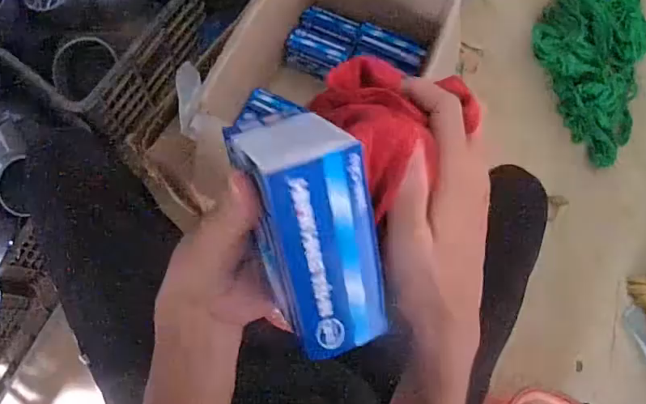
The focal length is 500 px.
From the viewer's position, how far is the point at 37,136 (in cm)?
70.6

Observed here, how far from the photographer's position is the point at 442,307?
0.832 feet

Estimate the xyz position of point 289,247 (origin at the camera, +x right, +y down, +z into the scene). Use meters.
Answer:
(-0.013, 0.018, 0.199)

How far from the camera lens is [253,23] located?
635mm

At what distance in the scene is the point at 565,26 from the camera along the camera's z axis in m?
1.220

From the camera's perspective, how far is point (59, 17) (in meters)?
0.762

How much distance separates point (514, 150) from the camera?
123.7cm

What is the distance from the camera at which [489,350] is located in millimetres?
537

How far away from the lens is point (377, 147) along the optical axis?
21.5 cm

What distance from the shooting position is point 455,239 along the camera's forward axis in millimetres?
257
